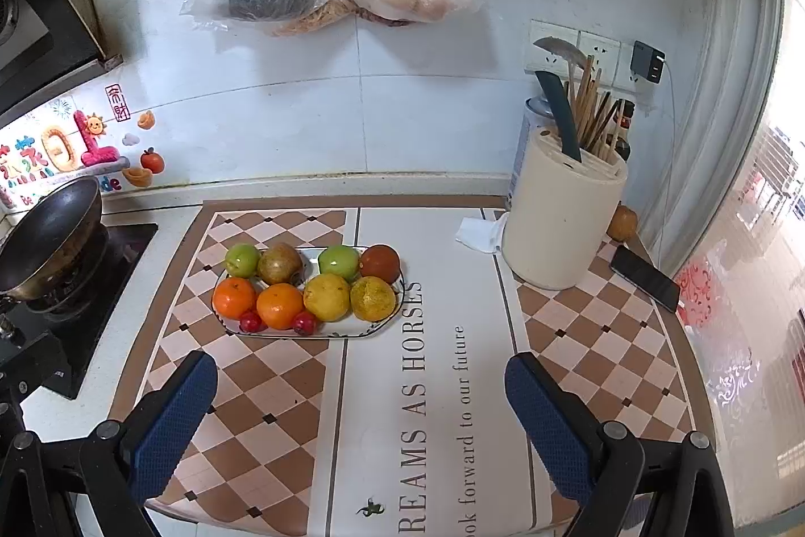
Judging by the image, how wide do you think the mottled yellow-green citrus @ (372, 298) is in mm?
59 mm.
how wide the yellow citrus @ (327, 297) is in mm?
58 mm.
what's the real distance the black phone @ (645, 279) to the dark red-brown fruit @ (380, 263)
Use mm.
474 mm.
Who is nearer to the camera, the cream cylindrical utensil holder or the green apple?
The cream cylindrical utensil holder.
Estimate depth: the black phone. Use mm.
463 mm.
How much distance separates the camera from the yellow citrus @ (327, 297) in mm?
431 mm.
Tell which is farther away: the brown-and-cream diamond-checked mat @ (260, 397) or the brownish pear-like fruit @ (280, 263).
The brownish pear-like fruit.
